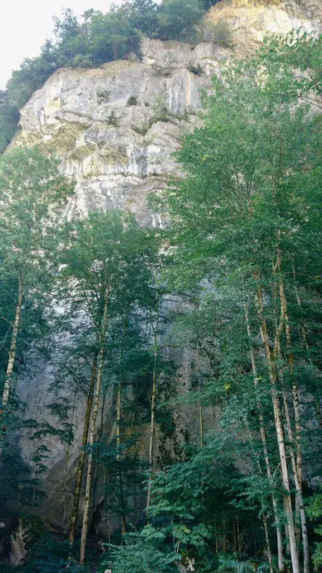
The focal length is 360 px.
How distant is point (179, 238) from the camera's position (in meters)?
10.6

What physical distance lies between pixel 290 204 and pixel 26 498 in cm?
1323

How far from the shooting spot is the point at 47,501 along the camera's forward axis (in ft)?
43.5

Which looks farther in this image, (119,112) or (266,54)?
(119,112)

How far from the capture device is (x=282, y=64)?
35.0 ft

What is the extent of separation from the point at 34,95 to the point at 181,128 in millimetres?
12730

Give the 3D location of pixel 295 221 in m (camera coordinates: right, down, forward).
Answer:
(3.11, -1.49, 8.32)

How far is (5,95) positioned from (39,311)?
30.2 metres

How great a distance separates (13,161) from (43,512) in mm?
12626

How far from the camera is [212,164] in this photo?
919 cm

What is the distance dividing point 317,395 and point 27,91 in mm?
32753

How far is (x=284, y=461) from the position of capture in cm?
677

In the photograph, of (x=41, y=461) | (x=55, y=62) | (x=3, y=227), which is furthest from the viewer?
(x=55, y=62)

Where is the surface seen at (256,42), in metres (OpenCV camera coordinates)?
(7.96, -20.39, 30.03)

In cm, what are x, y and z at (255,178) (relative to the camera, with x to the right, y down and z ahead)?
(266, -306, 1016)

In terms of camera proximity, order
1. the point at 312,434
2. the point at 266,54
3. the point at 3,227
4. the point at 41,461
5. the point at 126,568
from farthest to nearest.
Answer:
the point at 41,461 → the point at 3,227 → the point at 266,54 → the point at 312,434 → the point at 126,568

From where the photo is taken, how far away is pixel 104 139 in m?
24.5

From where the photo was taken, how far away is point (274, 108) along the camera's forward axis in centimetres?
953

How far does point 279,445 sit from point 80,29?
3605 centimetres

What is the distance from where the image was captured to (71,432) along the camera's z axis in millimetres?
12578

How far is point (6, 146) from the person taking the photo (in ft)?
101

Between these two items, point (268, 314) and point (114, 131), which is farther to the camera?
point (114, 131)
